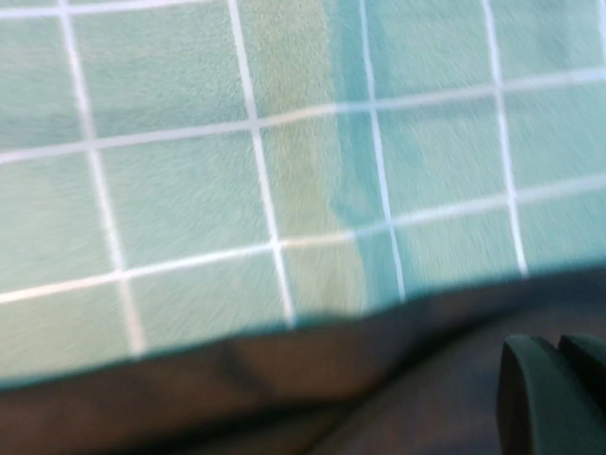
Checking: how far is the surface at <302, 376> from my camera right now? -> 18.0 cm
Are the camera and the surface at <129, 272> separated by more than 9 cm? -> Yes
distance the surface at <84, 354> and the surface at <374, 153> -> 10.6 cm
